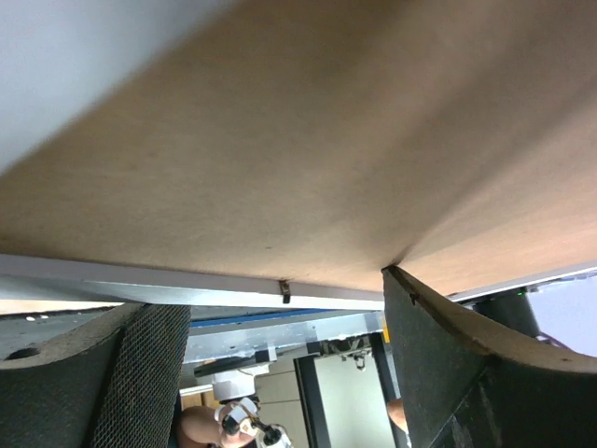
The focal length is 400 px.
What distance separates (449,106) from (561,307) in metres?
0.81

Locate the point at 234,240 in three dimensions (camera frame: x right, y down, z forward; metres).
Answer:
(-0.017, 0.004, 0.104)

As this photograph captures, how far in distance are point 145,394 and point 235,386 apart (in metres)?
0.94

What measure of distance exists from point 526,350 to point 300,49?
0.07 m

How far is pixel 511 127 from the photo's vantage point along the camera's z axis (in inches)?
2.93

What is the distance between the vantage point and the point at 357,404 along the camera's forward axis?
3.99 m

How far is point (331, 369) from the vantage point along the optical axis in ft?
13.99

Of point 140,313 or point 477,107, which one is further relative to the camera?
point 140,313

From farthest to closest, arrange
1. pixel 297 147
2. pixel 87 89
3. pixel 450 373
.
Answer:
pixel 450 373
pixel 297 147
pixel 87 89

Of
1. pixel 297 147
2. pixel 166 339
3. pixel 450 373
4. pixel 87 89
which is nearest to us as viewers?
pixel 87 89

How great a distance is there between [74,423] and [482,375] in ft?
0.23

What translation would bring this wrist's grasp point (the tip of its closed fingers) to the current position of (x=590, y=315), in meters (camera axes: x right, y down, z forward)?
(0.499, 0.137, 0.538)

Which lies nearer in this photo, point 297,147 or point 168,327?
point 297,147

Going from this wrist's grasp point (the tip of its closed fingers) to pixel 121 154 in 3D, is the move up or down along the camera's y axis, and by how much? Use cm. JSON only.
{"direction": "up", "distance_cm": 3.0}

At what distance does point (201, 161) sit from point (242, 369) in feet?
3.14

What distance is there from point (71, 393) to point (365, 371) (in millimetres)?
4290

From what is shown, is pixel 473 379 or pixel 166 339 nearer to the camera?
pixel 473 379

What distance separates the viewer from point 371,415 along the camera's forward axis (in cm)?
387.6

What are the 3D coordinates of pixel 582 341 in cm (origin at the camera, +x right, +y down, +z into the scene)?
(48.8, 20.1, 69.7)

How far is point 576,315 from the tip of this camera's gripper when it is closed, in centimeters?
75.2

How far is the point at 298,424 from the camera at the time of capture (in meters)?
4.02

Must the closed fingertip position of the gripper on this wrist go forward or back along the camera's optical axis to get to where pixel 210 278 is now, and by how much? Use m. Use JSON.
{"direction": "back", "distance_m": 0.024}

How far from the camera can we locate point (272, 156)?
0.07 meters

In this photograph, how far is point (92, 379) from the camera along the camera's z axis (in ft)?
0.23

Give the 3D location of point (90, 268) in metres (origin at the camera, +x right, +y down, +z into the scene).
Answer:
(-0.051, 0.011, 0.097)

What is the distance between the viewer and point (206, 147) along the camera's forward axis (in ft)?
0.20

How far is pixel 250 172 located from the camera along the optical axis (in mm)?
72
